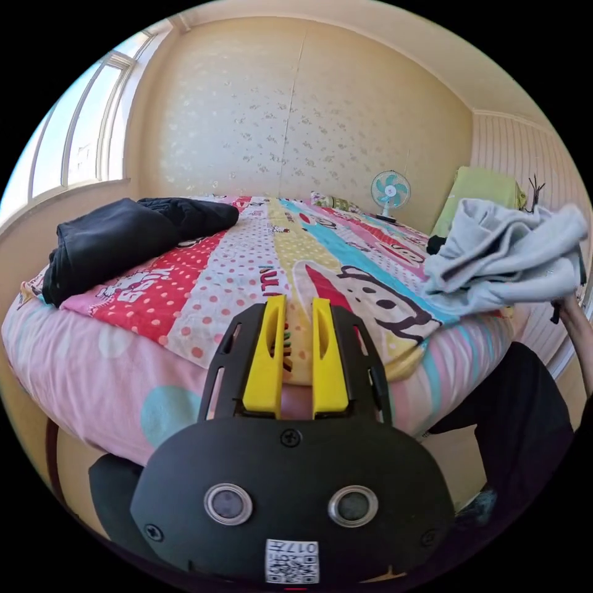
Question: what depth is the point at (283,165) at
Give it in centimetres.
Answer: 147.4 cm

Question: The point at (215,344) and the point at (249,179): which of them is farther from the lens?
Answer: the point at (249,179)

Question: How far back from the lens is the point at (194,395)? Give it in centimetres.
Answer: 11.6 cm

